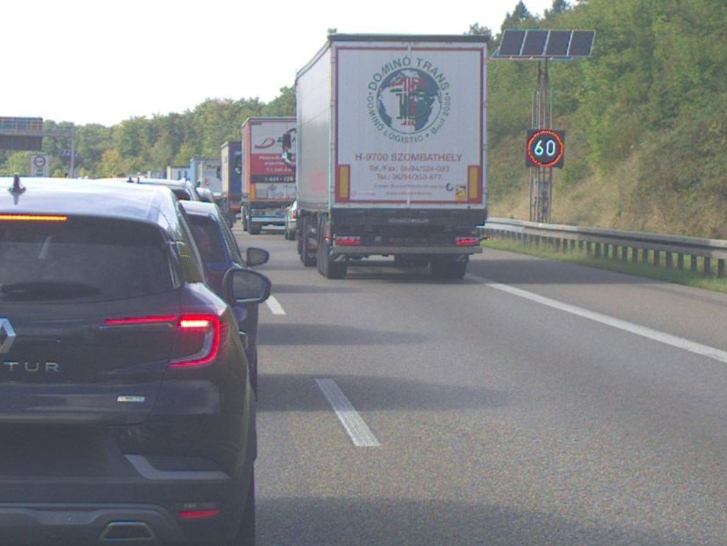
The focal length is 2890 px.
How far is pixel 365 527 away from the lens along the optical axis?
1305 centimetres

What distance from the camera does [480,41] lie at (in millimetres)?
46304

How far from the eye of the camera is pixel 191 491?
9.79 metres

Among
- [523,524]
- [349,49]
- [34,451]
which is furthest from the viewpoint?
[349,49]

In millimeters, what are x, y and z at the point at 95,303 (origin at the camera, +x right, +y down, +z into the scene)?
(-911, 103, 9824)

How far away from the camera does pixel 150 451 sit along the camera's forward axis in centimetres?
977

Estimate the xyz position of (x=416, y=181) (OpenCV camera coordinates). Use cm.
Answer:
(86, -146, 4636)

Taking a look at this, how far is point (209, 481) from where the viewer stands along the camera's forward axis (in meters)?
9.85

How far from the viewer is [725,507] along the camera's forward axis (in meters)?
14.0

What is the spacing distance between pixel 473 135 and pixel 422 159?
0.90 metres

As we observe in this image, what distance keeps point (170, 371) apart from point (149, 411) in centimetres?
15

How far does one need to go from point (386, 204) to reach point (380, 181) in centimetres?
46

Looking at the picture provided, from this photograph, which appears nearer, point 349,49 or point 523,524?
point 523,524

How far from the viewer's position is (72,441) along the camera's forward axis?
9800mm

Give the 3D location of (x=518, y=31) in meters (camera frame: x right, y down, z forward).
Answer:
(2.46, -3.83, 46.33)

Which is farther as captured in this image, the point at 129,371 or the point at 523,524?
the point at 523,524

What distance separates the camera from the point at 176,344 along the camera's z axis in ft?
32.5

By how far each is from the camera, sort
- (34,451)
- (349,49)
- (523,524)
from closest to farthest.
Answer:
(34,451), (523,524), (349,49)

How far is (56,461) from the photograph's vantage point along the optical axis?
387 inches

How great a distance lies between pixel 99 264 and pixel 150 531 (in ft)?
3.10

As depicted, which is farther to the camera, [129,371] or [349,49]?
[349,49]

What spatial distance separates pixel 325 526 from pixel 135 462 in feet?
10.8

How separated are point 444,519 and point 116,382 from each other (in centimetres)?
387
